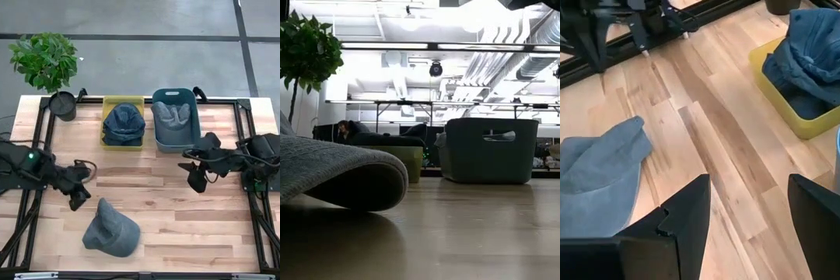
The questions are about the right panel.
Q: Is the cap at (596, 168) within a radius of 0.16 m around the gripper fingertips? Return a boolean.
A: False
